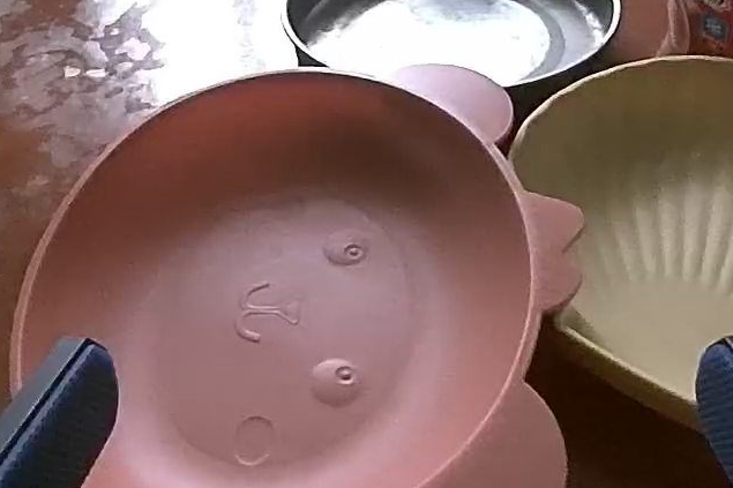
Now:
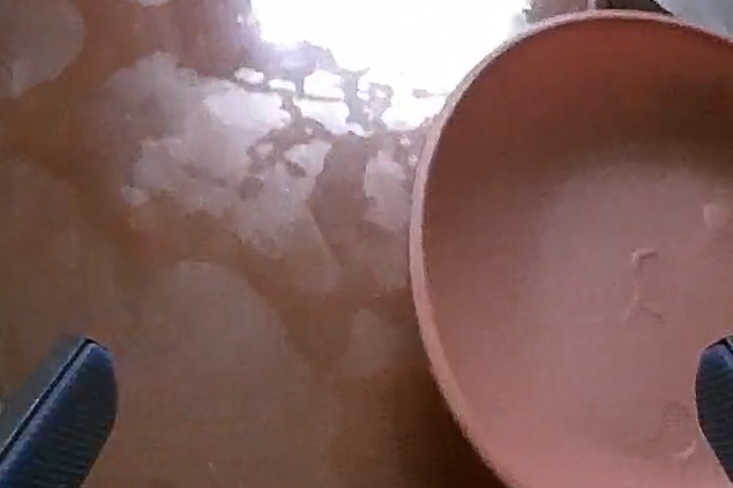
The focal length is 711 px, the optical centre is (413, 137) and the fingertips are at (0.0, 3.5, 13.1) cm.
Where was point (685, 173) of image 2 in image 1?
[313, 208]
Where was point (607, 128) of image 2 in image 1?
[243, 181]
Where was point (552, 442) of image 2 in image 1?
[127, 469]
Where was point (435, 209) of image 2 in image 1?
[50, 287]
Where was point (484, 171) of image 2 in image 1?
[111, 244]
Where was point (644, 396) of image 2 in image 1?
[228, 415]
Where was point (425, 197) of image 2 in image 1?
[36, 280]
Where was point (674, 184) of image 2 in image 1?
[301, 219]
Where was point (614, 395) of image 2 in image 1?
[201, 418]
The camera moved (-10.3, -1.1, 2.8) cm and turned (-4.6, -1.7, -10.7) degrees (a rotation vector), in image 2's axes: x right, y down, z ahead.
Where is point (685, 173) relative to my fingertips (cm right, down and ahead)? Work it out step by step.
Match in image 1: (313, 208)
Lens distortion: small
Corrected for the turn = (313, 208) rotated by (4.6, 1.7, 10.7) degrees = (329, 133)
Parallax in x = 329 - 685 = -356 px
Pixels from centre = 329 - 413 = -84 px
Depth = (focal length · move right - pixels from centre · move ahead) / parallax = (711 · (-10.3) - (-84) · 2.8) / (-356) = (-7323.3 - (-235.2)) / (-356) = -7088.1 / (-356) = 19.9 cm
Right of the camera ≈ 8.0 cm
Down from the camera ≈ 1.1 cm
Offset = (right, down, depth) - fingertips = (8.0, 1.1, 19.9) - (0.0, 3.5, 13.1) = (8.0, -2.4, 6.8) cm
Between the fingers? no
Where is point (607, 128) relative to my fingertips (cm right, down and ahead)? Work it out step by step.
Match in image 1: (243, 181)
Lens distortion: small
Corrected for the turn = (243, 181) rotated by (4.6, 1.7, 10.7) degrees = (265, 94)
Parallax in x = 265 - 607 = -342 px
Pixels from centre = 265 - 413 = -148 px
Depth = (focal length · move right - pixels from centre · move ahead) / parallax = (711 · (-10.3) - (-148) · 2.8) / (-342) = (-7323.3 - (-414.4)) / (-342) = -6908.9 / (-342) = 20.2 cm
Right of the camera ≈ 5.7 cm
Down from the camera ≈ -0.3 cm
Offset = (right, down, depth) - fingertips = (5.7, -0.3, 20.2) - (0.0, 3.5, 13.1) = (5.7, -3.8, 7.1) cm
Between the fingers? no
